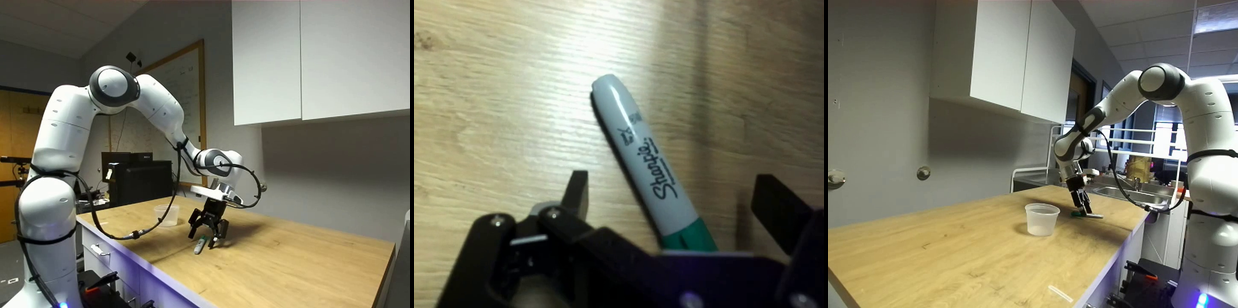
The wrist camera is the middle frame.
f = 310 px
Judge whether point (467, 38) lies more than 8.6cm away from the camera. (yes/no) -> yes
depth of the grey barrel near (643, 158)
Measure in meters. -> 0.163
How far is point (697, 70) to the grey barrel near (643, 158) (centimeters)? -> 7.2
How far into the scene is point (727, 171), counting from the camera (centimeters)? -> 18.5
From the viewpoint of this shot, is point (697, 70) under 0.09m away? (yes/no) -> no
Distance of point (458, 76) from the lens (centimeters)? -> 16.9
